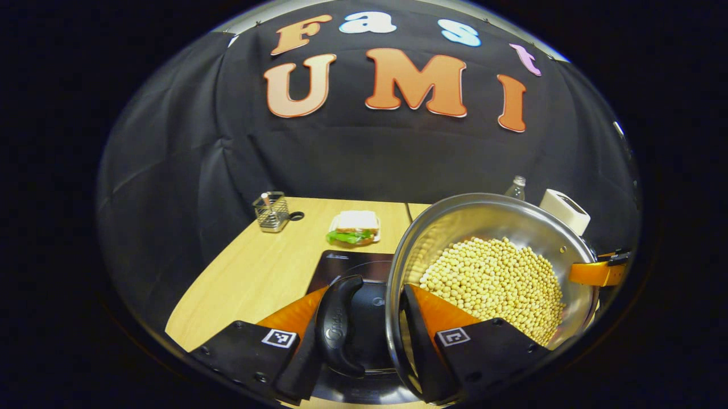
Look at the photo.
Operator: How far off is the pot at (489, 227) from whoever took this picture? Use centimetres. No need to be exact. Leave out the unit.
Robot: 20
Operator: Of the point at (304, 197) and the black handle at (336, 323), which has the smaller depth?
Robot: black handle at (336, 323)
Operator: Give the depth of the point at (476, 121) relative to the camera. Use centimetres. No need to be exact. Leave out the unit.
Robot: 44
Operator: I'd like the distance from the camera to the point at (223, 183). Use centimetres. No need to be exact. Leave out the unit.
Robot: 58
Operator: Where along the depth axis is the point at (389, 217), counting from the camera? Use centimetres. No need to be exact. Leave out the unit.
Robot: 55
Operator: Where along the depth axis is the point at (239, 116), counting from the camera? Use centimetres. No need to be exact. Leave out the unit.
Robot: 52
Operator: What depth does the camera see the point at (238, 155) at? Use centimetres. No need to be exact. Leave out the unit.
Robot: 59
Operator: How far is the point at (233, 201) from me, looking through this camera? Use centimetres. No need to be exact. Leave out the unit.
Robot: 63
